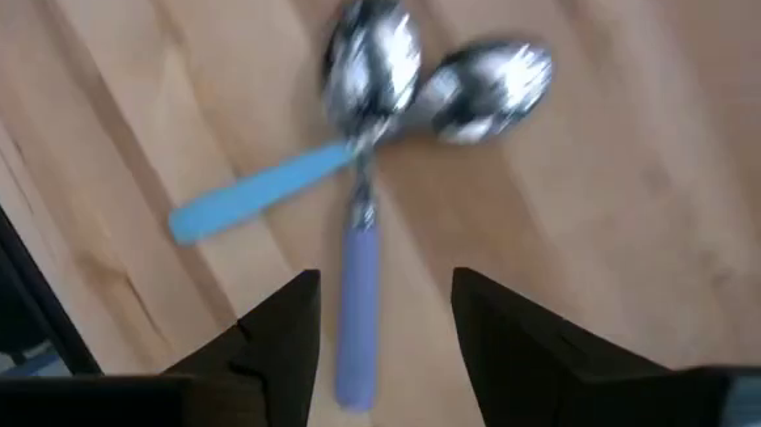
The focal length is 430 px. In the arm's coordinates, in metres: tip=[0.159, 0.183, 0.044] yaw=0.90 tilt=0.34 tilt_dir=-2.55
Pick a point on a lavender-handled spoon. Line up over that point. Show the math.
Lavender-handled spoon: pixel (358, 292)
Spot straight below the gripper: (422, 230)
Offset right in the image: about -0.024 m
Offset up in the image: about -0.026 m
Image right, in the arm's axes = (cos(yaw), sin(yaw)) = (cos(0.90), sin(0.90)) = (0.622, 0.783)
Image up, in the arm's axes = (-sin(yaw), cos(yaw)) = (-0.783, 0.622)
Move = offset right * image right + offset up * image up = -0.024 * (0.622, 0.783) + (-0.026) * (-0.783, 0.622) = (0.005, -0.035) m
New position = tip + move = (0.159, 0.183) + (0.005, -0.035) = (0.164, 0.148) m
Distance to move = sqrt(0.005^2 + (-0.035)^2) = 0.035 m
Already lined up (within 0.02 m)? 0.035 >= 0.02, so no
